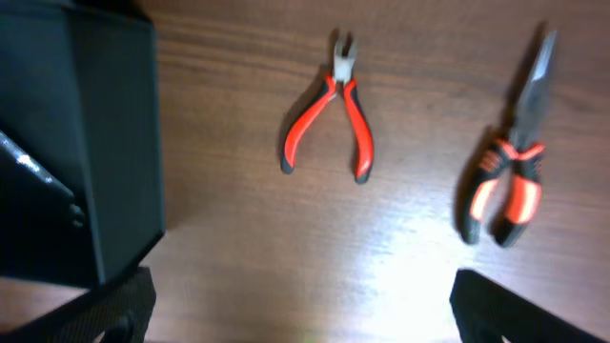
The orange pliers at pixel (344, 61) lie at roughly 8.7 in from the camera.
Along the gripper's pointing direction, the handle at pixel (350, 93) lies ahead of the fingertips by 6.2 in.
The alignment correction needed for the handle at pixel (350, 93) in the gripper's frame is 1.3 in to the right and 1.1 in up.
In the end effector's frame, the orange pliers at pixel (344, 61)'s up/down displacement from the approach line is 2.0 in up.
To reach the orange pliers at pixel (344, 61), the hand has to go right.
